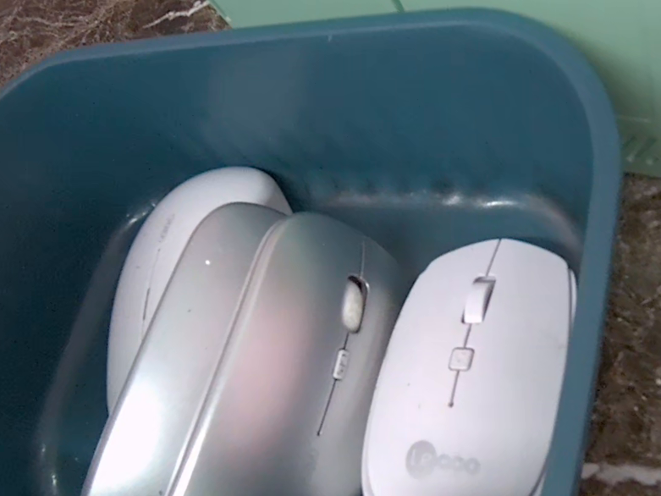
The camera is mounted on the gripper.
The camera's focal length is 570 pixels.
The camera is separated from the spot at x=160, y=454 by 169 mm.
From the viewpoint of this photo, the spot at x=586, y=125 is 122 mm away.
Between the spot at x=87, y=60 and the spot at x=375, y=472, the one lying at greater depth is the spot at x=87, y=60.
